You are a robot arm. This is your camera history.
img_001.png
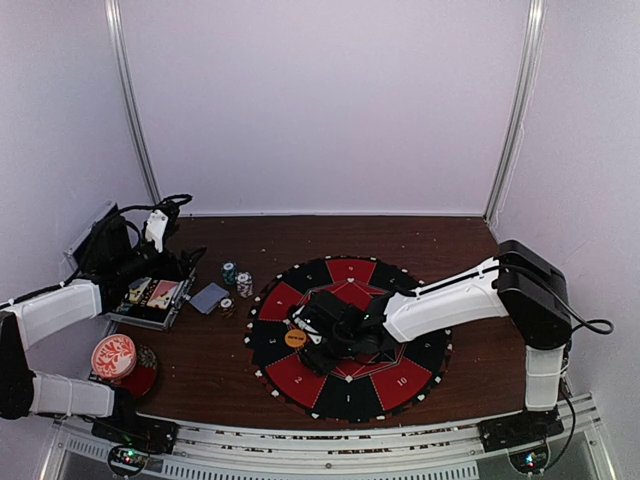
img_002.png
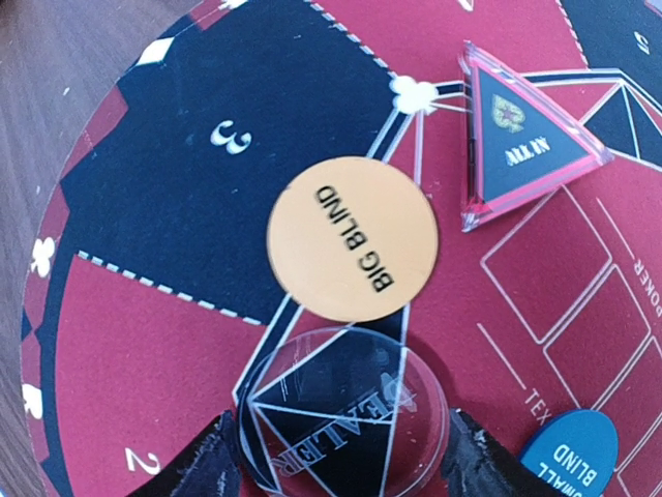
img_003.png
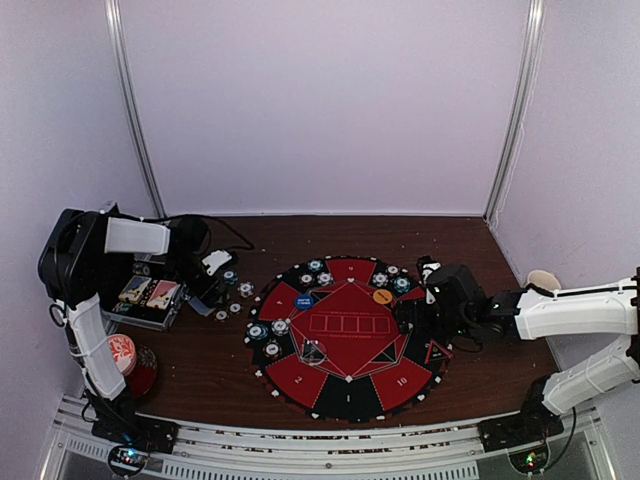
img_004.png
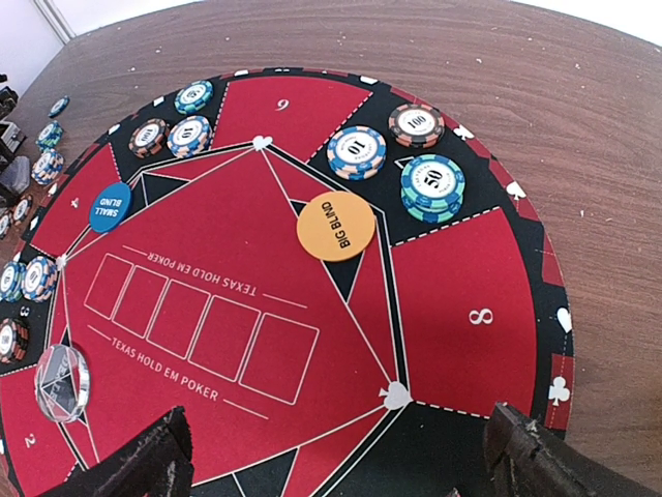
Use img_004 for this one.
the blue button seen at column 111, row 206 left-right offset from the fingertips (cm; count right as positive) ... -19.3
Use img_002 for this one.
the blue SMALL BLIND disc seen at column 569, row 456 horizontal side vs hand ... right
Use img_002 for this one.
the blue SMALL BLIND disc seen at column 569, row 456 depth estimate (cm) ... 8.8
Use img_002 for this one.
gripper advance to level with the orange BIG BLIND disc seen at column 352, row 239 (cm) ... 3.0
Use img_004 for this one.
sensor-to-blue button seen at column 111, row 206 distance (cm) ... 25.5
